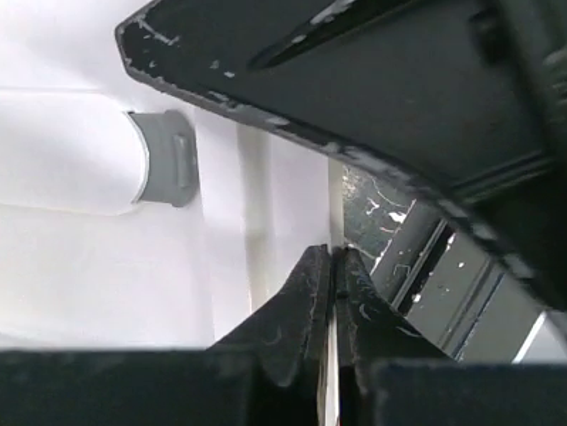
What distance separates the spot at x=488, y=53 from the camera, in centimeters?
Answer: The camera is 9 cm from the spot at x=488, y=53.
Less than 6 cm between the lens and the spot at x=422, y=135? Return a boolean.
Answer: false
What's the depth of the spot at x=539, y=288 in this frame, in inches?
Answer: Approximately 3 in.
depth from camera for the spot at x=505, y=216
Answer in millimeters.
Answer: It's about 87 mm away.
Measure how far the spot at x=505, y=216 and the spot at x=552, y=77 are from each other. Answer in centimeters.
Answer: About 2 cm apart.
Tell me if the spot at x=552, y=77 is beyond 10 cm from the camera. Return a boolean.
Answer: false
